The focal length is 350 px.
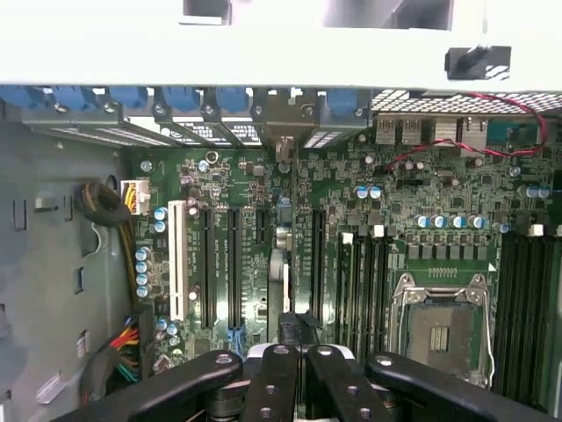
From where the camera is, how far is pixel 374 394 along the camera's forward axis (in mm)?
81

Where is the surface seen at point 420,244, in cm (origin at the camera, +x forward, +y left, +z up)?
(25.7, -10.4, -2.2)

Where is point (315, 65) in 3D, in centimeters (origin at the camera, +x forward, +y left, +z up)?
(10.0, -1.0, 4.3)

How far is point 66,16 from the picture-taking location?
25.6cm

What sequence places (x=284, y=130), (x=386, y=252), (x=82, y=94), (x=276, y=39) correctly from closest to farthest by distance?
(x=276, y=39) < (x=82, y=94) < (x=284, y=130) < (x=386, y=252)

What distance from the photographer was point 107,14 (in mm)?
256

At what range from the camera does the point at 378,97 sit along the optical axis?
179 millimetres

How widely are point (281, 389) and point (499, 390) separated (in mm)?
267

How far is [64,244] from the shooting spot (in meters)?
0.184

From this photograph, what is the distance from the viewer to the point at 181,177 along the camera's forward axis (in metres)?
0.251

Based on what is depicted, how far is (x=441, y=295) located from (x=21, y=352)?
0.261 m

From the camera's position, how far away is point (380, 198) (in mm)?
254

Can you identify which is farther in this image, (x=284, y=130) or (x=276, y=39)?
(x=284, y=130)

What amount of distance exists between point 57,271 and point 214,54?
0.147m

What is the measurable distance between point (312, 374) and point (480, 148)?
0.194 m

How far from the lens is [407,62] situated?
0.101 meters

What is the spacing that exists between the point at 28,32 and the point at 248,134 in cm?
10.7

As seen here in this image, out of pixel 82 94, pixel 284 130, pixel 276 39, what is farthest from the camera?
pixel 284 130

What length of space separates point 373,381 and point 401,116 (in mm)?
173

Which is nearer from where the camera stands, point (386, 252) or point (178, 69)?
point (178, 69)

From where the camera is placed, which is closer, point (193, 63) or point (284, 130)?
point (193, 63)

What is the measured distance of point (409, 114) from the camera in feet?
0.712

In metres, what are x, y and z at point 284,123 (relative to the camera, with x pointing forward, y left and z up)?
(0.139, -0.002, 0.037)
